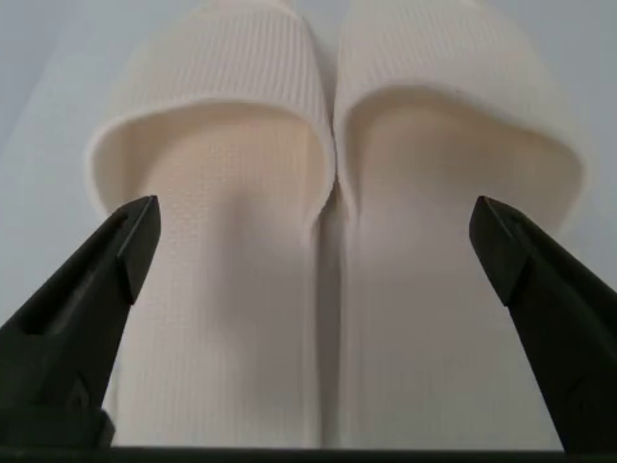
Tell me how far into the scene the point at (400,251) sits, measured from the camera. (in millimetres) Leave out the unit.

164

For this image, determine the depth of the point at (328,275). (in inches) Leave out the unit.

6.4

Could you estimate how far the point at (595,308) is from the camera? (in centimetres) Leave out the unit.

8.6

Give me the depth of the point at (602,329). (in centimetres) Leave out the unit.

8.0

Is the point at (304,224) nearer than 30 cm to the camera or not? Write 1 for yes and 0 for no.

1

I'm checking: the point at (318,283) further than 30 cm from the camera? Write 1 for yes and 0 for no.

0

